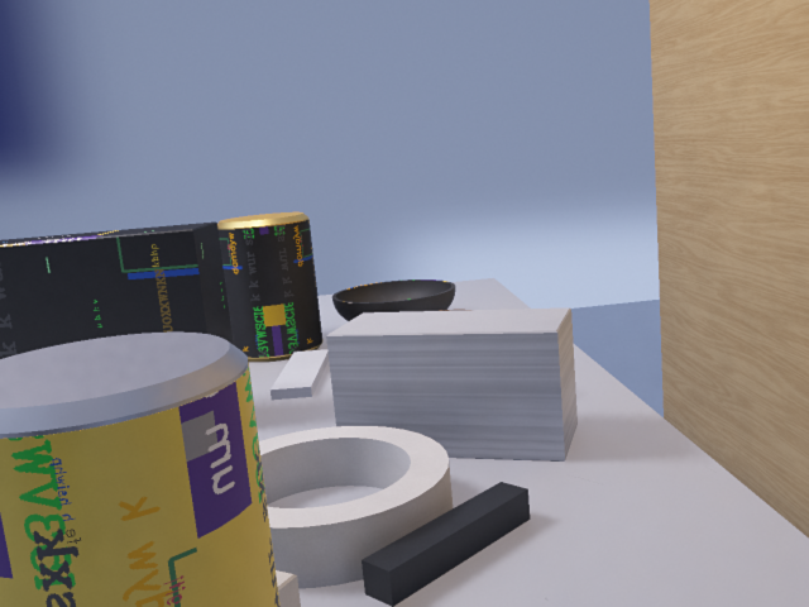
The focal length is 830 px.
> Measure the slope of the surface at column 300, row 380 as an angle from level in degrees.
~0°.
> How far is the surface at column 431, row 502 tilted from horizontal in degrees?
~90°.
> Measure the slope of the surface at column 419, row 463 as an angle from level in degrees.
~0°.
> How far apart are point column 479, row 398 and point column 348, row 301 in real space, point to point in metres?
~0.300 metres.
